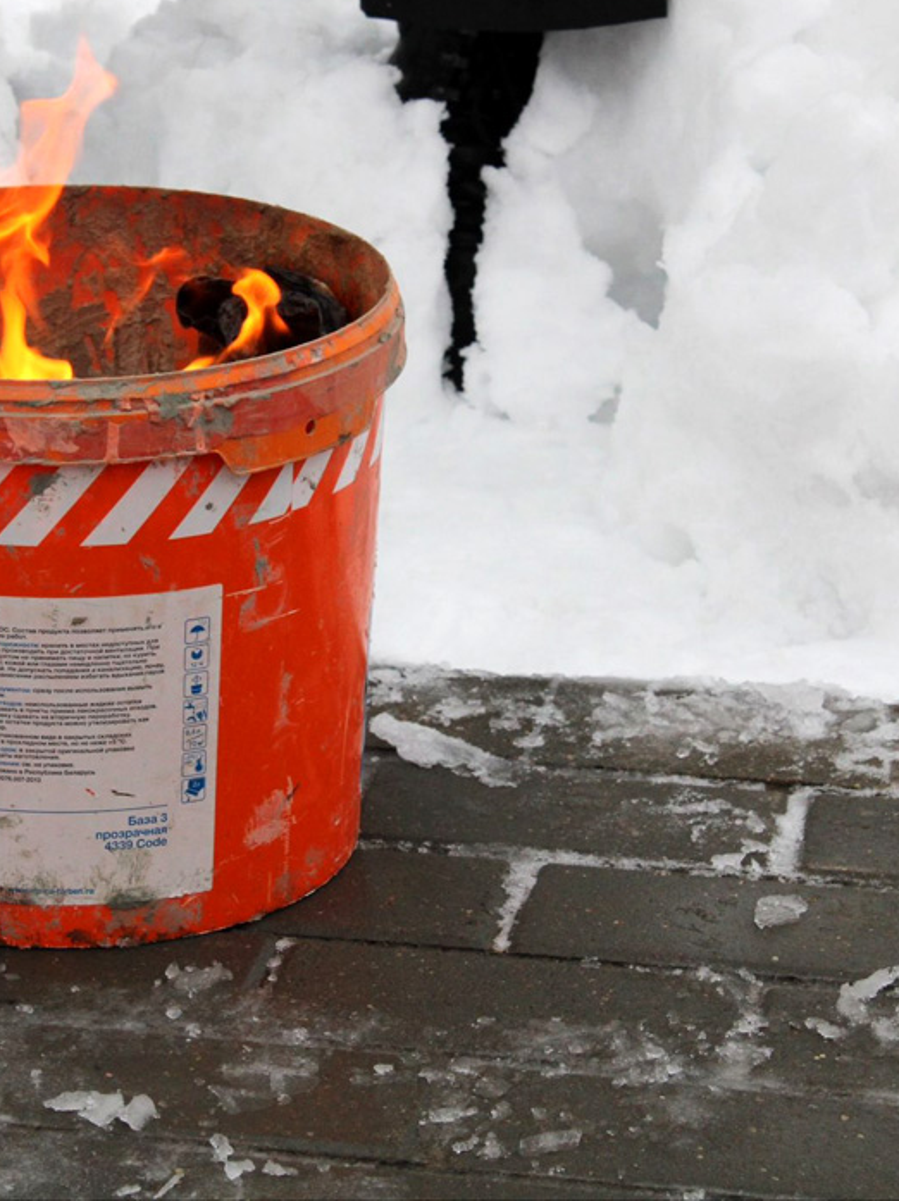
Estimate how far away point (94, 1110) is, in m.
1.990
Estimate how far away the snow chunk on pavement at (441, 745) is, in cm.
264.3
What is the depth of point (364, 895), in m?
2.342
